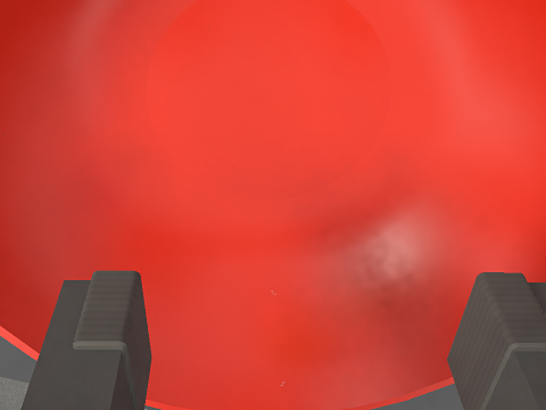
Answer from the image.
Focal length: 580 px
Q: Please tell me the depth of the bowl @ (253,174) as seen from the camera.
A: Looks like 18.4 centimeters.
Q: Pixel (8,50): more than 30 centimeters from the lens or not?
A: No
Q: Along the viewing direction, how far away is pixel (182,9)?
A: It's roughly 15.1 centimeters from the lens.
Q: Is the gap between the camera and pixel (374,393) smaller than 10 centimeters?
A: No
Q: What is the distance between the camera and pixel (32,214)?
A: It's 16.1 centimeters away.
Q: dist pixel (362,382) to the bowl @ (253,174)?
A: About 7.3 centimeters, straight-line.
